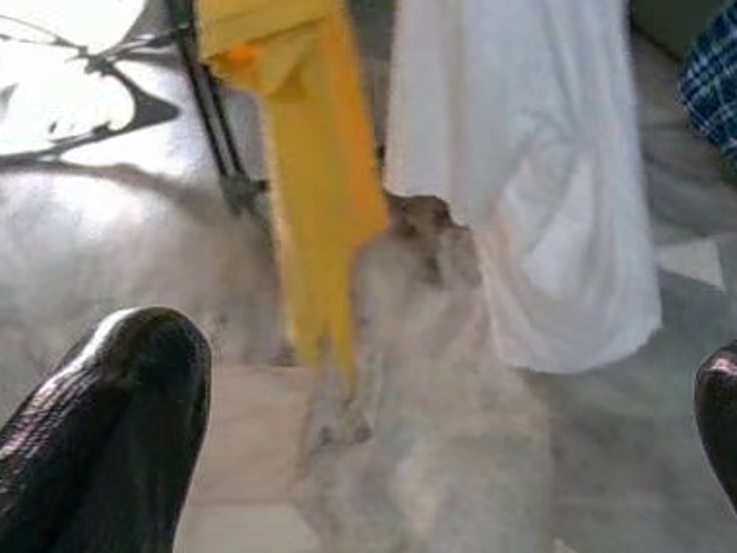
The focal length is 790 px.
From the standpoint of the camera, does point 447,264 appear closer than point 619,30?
No

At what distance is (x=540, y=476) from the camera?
0.876m

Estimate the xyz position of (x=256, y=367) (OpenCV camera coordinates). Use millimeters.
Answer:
(-148, 123, 1058)

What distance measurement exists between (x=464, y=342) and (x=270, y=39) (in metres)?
0.516

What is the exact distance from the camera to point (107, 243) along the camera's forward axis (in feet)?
4.248

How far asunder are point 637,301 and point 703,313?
21.6 cm

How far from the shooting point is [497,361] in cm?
99.9

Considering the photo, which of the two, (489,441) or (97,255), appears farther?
(97,255)

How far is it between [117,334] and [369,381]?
931 mm

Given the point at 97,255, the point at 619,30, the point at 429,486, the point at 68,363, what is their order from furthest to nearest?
the point at 97,255, the point at 429,486, the point at 619,30, the point at 68,363

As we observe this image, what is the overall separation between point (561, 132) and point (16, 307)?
893 mm

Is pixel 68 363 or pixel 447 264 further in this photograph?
pixel 447 264

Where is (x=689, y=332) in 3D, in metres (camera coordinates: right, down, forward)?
(0.412, 0.072, 0.986)

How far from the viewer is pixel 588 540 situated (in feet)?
2.681

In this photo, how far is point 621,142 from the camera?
703mm

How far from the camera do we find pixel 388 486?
2.949 feet

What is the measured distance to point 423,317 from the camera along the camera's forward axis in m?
1.071

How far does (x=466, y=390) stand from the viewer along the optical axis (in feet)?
3.201

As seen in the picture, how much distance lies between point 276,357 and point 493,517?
37.2cm

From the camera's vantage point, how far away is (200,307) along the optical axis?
115.9 cm

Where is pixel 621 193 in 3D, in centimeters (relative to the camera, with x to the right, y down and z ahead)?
(24.1, -7.9, 74.2)

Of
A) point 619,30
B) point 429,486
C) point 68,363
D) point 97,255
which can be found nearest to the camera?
point 68,363

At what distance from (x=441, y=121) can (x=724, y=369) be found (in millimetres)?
640
